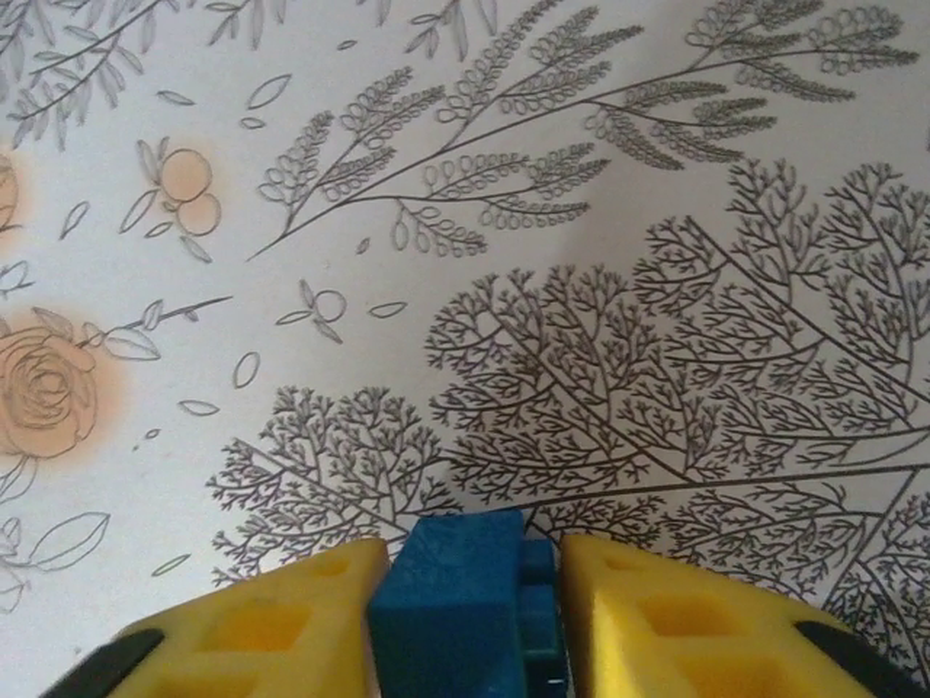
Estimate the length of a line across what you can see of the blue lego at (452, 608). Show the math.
Real size: about 2.5 cm
Edge pixels: (369, 616), (555, 600)
Apparent size = sqrt((555 - 369)^2 + (616 - 600)^2) = 187 px
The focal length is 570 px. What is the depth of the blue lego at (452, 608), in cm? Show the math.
Distance from the camera = focal length * real size / apparent size = 570 * 2.5 / 187 = 7.6 cm
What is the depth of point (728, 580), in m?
0.07
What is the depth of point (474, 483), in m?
0.10
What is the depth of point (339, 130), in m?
0.10
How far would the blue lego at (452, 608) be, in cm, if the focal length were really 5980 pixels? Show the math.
Distance from the camera = focal length * real size / apparent size = 5980 * 2.5 / 187 = 79.9 cm
